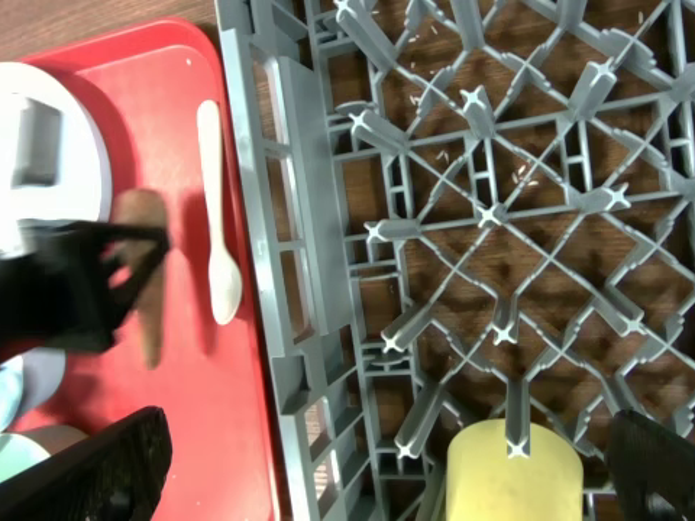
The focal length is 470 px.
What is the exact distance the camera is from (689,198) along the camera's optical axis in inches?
9.26

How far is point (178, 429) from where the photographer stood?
1.265 feet

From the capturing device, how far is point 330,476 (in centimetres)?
26.6

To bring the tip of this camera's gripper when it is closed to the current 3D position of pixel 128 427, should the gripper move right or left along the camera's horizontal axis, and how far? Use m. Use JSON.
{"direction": "left", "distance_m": 0.046}

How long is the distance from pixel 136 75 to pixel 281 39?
0.152 meters

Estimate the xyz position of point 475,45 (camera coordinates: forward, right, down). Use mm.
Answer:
(267, 75, -126)

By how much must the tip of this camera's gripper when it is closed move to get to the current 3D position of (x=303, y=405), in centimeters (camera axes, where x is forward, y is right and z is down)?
(15.0, -3.0, 4.0)

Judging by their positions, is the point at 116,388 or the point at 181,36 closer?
the point at 181,36

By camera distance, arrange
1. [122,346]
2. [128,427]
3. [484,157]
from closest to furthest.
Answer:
1. [128,427]
2. [484,157]
3. [122,346]

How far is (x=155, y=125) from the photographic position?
14.50 inches

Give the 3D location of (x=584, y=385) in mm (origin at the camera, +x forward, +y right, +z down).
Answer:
(270, 143, 75)

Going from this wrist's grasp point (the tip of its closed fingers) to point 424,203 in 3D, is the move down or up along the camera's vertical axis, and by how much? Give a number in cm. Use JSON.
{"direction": "up", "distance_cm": 7.1}

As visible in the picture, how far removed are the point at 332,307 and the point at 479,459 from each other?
118 millimetres

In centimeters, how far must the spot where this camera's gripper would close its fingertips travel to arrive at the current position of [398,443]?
14.5

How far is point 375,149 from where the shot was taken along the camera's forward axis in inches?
11.70

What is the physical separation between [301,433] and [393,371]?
0.277ft

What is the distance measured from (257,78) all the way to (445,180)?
120mm

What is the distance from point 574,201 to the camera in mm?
259

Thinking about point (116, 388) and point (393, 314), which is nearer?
point (393, 314)

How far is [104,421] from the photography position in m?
0.413

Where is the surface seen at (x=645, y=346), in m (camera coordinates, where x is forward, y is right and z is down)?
(0.253, 0.170, 0.049)

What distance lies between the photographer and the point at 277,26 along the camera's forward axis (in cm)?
27.7

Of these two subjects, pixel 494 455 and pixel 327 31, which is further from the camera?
pixel 327 31

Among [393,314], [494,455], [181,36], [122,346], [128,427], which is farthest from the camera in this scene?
[122,346]

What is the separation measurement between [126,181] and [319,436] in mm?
252

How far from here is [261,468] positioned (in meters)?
0.360

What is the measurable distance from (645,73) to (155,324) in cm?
34.7
